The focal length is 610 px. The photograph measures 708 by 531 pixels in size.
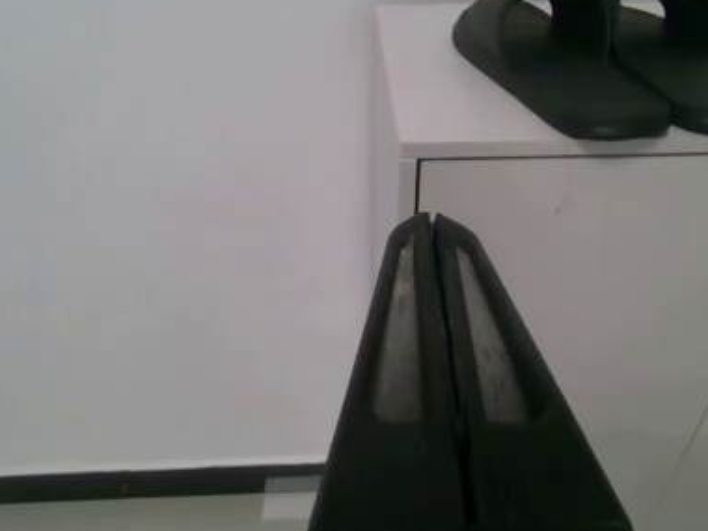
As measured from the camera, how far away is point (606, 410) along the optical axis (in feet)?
1.267

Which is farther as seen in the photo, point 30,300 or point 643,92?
point 30,300

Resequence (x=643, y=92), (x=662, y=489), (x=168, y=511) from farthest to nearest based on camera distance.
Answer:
(x=168, y=511)
(x=662, y=489)
(x=643, y=92)

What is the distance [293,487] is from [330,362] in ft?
0.750

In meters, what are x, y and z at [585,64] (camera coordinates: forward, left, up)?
(0.304, -0.118, 0.103)

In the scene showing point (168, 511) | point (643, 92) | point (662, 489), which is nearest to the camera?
point (643, 92)

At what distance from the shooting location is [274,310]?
2.036 feet

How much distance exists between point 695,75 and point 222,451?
25.81 inches

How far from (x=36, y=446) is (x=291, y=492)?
0.314 meters

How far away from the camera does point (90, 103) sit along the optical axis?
1.605ft

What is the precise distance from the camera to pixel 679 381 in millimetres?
373

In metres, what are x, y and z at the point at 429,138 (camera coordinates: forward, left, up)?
(0.256, -0.032, 0.054)

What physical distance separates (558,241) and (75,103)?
1.292ft

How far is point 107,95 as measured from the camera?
1.597ft

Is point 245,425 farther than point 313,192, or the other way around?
point 245,425

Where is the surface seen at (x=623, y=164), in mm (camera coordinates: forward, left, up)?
(271, -122, 46)

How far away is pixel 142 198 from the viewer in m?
0.541

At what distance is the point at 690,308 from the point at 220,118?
37.2cm

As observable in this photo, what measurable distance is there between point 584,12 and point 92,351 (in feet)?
1.842

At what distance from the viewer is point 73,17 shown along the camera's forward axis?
452mm

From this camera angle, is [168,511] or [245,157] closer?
[245,157]

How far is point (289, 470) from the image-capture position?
77.8cm

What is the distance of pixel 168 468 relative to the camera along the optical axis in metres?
0.766
